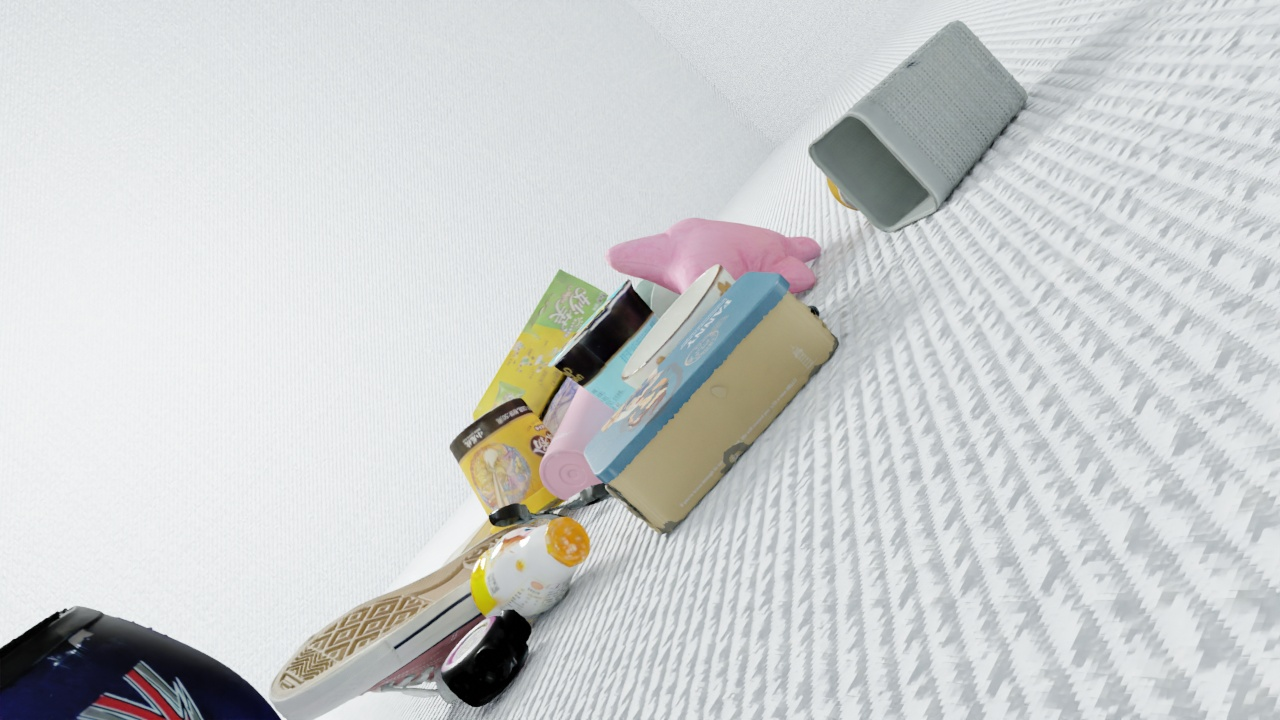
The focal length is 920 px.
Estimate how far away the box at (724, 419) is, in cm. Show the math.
Endpoints: (800, 300), (620, 498)
Actual span ≈ 17.2 cm
Apparent span = √((800 - 620)² + (498 - 300)²) = 268 px
Distance from the camera = focal length × actual span / apparent span = 920 × 17.2 / 268 = 59.0 cm
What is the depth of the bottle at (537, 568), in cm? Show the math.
Endpoints: (483, 614), (579, 522)
Actual span ≈ 9.6 cm
Apparent span = √((579 - 483)² + (614 - 522)²) = 133 px
Distance from the camera = focal length × actual span / apparent span = 920 × 9.6 / 133 = 66.4 cm
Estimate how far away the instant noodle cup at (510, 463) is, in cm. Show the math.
Endpoints: (485, 414), (539, 512)
Actual span ≈ 11.7 cm
Apparent span = √((539 - 485)² + (512 - 414)²) = 112 px
Distance from the camera = focal length × actual span / apparent span = 920 × 11.7 / 112 = 96.1 cm
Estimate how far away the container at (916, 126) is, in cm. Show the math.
Endpoints: (844, 204), (999, 62)
Actual span ≈ 15.1 cm
Apparent span = √((999 - 844)² + (204 - 62)²) = 210 px
Distance from the camera = focal length × actual span / apparent span = 920 × 15.1 / 210 = 66.2 cm
